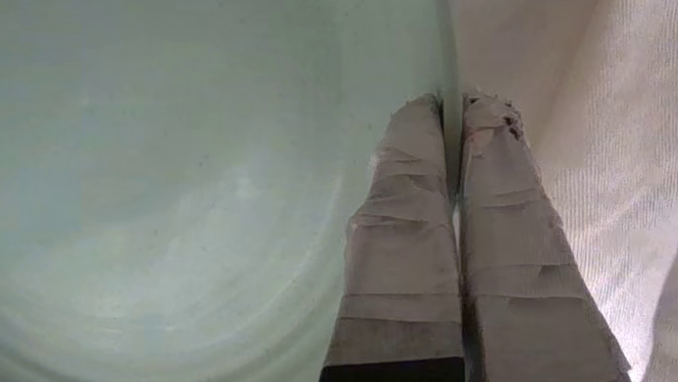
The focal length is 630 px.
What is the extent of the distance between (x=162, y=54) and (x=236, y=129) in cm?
3.2

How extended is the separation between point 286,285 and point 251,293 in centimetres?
1.3

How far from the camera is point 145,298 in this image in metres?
0.21

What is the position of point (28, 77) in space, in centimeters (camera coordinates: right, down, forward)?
(-9.7, -3.6, 20.6)

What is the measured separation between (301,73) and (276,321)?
7.7cm

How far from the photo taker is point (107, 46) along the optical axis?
199 millimetres

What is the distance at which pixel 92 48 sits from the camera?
200 millimetres

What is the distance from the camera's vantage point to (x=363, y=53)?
16.8 centimetres

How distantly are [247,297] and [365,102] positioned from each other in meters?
0.07

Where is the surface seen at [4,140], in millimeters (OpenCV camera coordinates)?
(-106, -16, 211)

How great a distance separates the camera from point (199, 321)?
0.21 meters

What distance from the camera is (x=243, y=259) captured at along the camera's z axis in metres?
0.20

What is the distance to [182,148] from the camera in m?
0.20

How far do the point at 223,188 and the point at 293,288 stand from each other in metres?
0.04

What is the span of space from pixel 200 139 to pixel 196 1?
0.04 meters

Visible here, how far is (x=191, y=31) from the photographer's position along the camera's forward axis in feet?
0.62

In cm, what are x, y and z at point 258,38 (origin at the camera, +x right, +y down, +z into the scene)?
(-2.3, -4.5, 18.5)

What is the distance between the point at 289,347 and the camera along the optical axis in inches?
7.70
